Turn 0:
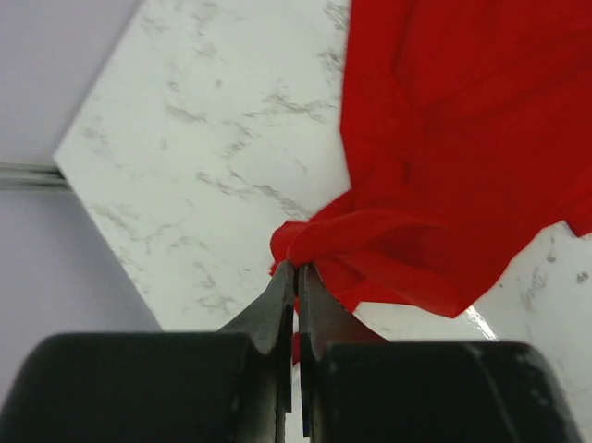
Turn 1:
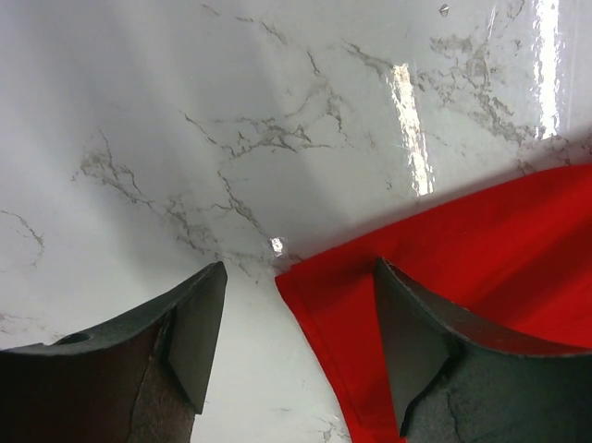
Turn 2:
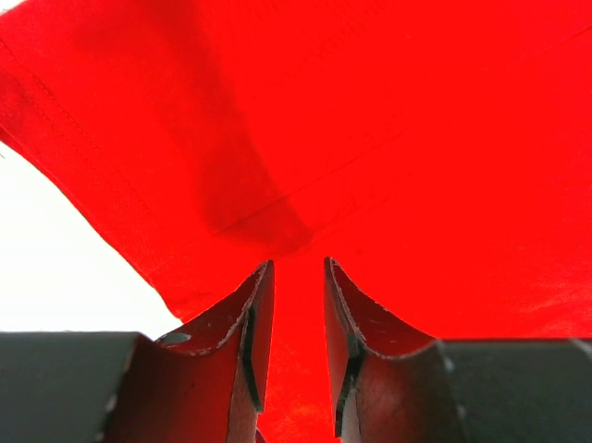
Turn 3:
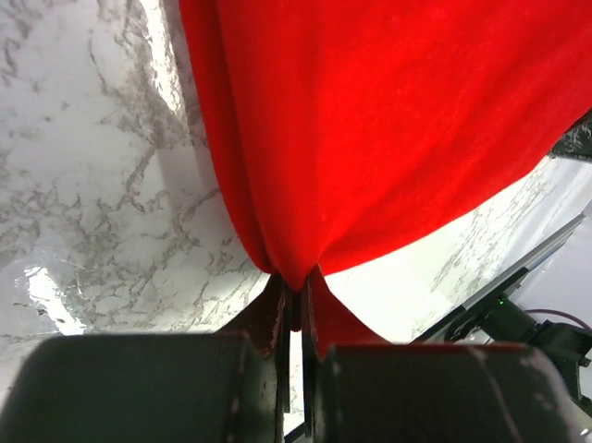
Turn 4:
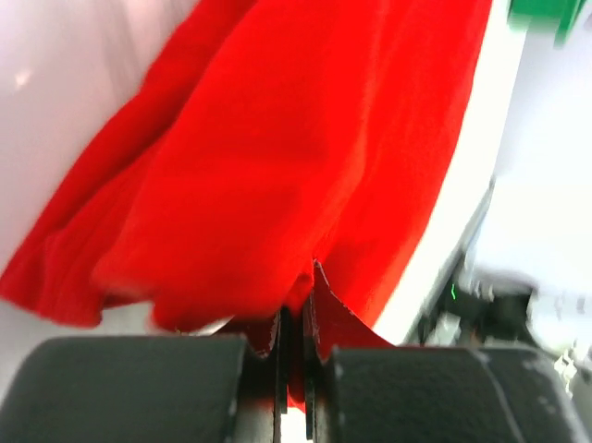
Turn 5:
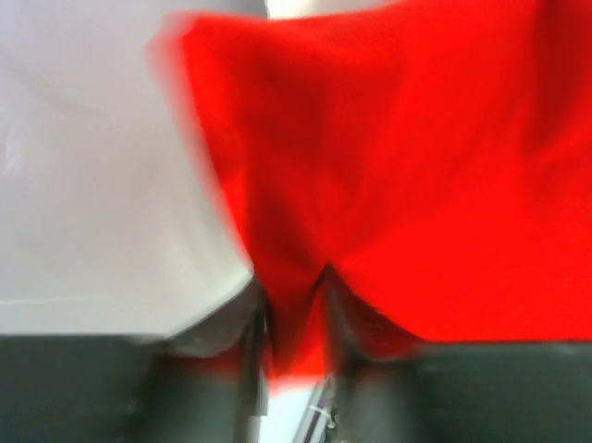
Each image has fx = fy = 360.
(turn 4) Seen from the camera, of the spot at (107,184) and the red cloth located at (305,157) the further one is the red cloth located at (305,157).
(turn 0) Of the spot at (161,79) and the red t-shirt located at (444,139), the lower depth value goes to the red t-shirt located at (444,139).
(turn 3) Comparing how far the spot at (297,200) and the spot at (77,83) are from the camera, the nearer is the spot at (77,83).
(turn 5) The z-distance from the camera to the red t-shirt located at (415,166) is 0.194 meters.
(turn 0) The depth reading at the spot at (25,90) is 0.468 meters.
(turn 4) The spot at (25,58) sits 0.073 meters from the camera.
